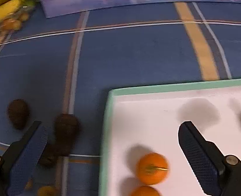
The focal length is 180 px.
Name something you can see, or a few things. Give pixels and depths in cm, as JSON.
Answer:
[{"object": "white tray", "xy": [200, 86], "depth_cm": 21.4}, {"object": "small yellowish fruit", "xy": [47, 195], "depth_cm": 17.9}]

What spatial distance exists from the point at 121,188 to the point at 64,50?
0.786 ft

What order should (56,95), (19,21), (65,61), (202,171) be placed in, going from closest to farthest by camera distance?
(202,171) < (56,95) < (65,61) < (19,21)

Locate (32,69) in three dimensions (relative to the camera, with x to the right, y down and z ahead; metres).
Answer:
(-0.156, -0.048, 0.288)

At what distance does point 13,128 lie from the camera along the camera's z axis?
0.242 meters

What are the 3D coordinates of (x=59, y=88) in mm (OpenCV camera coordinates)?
(-93, -14, 263)

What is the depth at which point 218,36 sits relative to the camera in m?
0.269

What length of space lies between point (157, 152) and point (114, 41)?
0.620 feet

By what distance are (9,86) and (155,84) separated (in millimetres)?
249

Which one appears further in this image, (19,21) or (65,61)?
(19,21)

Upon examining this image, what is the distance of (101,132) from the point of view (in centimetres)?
22.7

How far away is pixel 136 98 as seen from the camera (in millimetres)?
233

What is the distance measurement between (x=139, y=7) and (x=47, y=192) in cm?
35.8

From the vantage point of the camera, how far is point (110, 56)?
278mm

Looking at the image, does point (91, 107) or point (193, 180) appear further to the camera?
point (91, 107)

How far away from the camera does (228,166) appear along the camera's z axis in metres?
0.069

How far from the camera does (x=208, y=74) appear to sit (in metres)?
0.239

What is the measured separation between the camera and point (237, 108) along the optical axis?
0.696 feet
